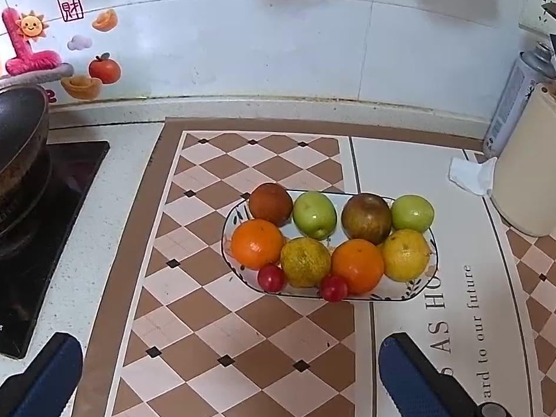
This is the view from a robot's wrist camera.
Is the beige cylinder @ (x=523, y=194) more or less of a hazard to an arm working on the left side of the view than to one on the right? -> Less
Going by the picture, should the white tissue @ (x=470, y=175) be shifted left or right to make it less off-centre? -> Left
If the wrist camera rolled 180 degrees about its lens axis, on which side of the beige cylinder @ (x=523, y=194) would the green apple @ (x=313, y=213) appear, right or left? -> Right
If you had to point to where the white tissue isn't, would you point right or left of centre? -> Left
